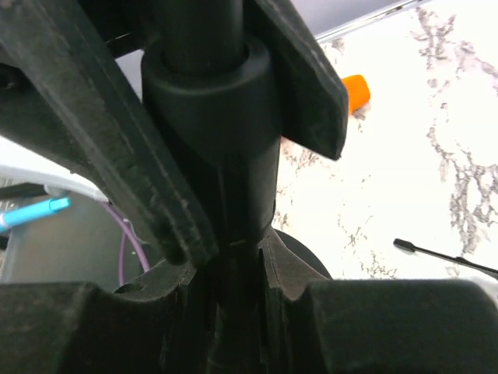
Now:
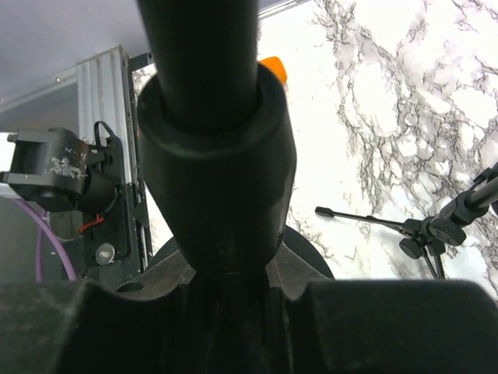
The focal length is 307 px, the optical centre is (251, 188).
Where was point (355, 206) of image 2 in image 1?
[442, 243]
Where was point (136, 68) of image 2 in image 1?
hidden
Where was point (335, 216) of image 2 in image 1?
[417, 252]
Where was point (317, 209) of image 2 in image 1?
[396, 241]
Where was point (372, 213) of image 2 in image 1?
[462, 253]
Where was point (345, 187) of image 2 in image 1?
[431, 220]
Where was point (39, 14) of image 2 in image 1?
hidden
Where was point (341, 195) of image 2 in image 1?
[426, 228]
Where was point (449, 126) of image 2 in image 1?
out of view
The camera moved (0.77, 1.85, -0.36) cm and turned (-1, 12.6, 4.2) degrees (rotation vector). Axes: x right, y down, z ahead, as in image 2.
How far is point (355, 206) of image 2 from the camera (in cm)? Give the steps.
In image 1: (442, 243)
Lens distortion: small
Corrected for the turn = (442, 243) rotated by (1, -12.6, -4.2) degrees = (361, 222)
Shift in y = 222 − 206 = 16 px
Pixels from centre = 222 − 188 = 34 px
Depth = (focal length × move down − pixels from centre × move ahead) ÷ shift = (307 × 1.85 − 34 × (-0.36)) ÷ 16 = (567.95 − (-12.24)) ÷ 16 = 580.19 ÷ 16 = 36.3 cm
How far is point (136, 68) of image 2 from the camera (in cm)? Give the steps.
In image 1: hidden, so can't triangulate
Depth ≈ 55.4 cm
